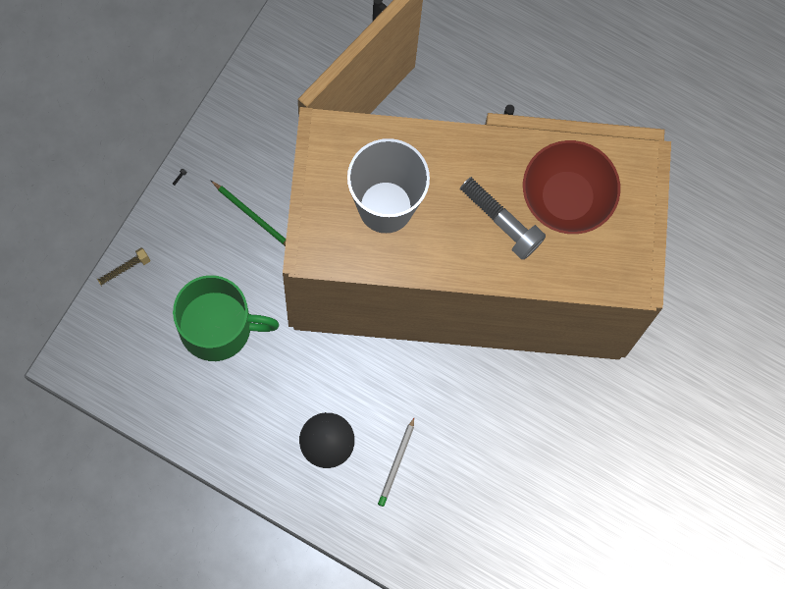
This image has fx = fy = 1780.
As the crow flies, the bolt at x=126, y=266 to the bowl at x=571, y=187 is 0.6 metres.
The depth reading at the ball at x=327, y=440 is 2.1 metres.
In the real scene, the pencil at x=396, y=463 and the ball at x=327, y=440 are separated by 0.1 metres, point to point.
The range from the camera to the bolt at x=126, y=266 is 2.2 metres.
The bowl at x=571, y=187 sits 2.0 metres from the camera.
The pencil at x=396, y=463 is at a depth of 2.1 metres.
